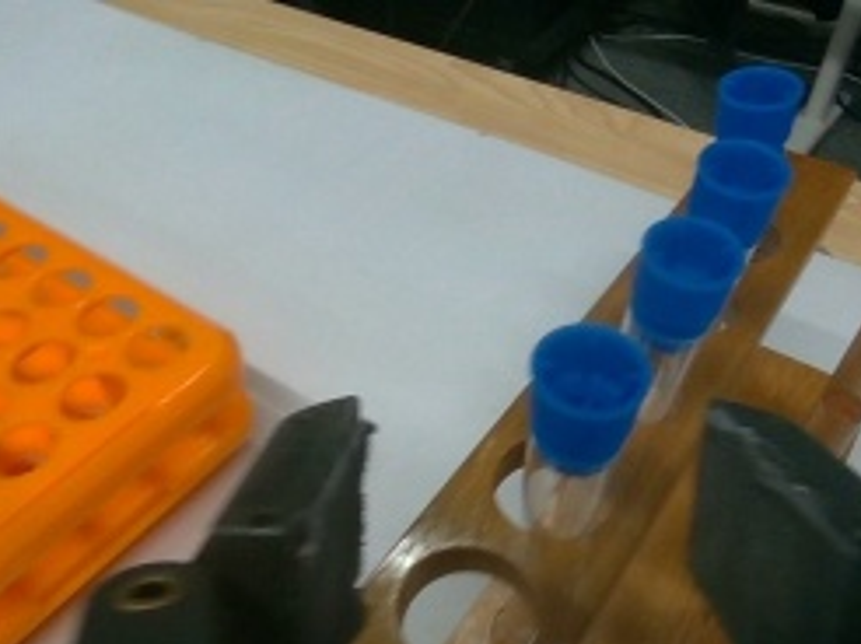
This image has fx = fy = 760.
(1) How far from the camera would you say the blue cap at (593, 369) is?
Solution: The camera depth at the blue cap at (593, 369) is 0.105 metres.
(2) wondering how long the blue cap at (593, 369) is
Solution: The length of the blue cap at (593, 369) is about 0.021 metres.
(3) the blue cap at (593, 369) how wide
Solution: The width across the blue cap at (593, 369) works out to 0.014 metres.
